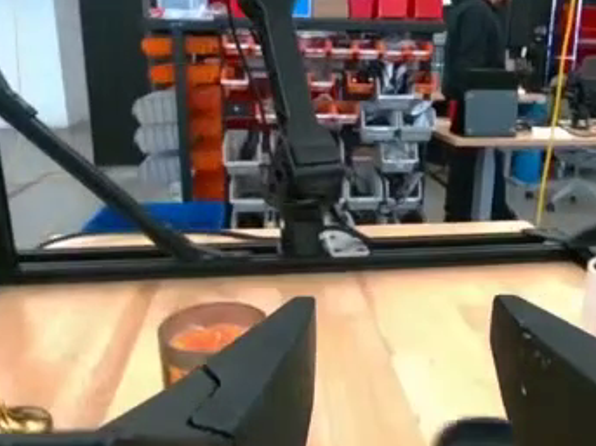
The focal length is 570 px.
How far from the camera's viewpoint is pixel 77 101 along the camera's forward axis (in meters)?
5.061

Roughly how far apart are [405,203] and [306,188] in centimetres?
176.0

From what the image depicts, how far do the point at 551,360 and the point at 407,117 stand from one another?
2276 millimetres

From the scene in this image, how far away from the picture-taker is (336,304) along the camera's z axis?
2.042 feet

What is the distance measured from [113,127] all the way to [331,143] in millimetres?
3857

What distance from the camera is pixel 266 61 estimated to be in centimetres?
70.3

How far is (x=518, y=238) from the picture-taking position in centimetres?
76.8

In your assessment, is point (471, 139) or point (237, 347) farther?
point (471, 139)

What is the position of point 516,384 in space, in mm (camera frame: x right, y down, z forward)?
(36, 27, 90)

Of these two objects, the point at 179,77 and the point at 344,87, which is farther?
the point at 179,77

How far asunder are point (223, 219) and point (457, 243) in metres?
1.709

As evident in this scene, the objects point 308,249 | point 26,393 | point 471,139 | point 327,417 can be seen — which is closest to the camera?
point 327,417

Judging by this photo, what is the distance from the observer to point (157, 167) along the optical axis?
9.291ft

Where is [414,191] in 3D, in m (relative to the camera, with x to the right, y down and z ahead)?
(0.503, -0.134, 2.381)

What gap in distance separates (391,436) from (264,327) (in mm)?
355

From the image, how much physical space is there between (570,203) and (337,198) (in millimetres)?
3741

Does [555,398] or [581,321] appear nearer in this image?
[555,398]

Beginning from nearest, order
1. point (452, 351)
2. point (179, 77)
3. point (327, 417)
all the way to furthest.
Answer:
point (327, 417)
point (452, 351)
point (179, 77)

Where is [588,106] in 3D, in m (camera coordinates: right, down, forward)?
(1.430, -0.574, 2.640)

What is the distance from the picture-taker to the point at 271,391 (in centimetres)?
7.1

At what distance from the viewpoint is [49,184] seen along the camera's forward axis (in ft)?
13.851

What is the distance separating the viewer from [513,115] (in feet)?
7.292

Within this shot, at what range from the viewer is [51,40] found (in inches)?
193.69
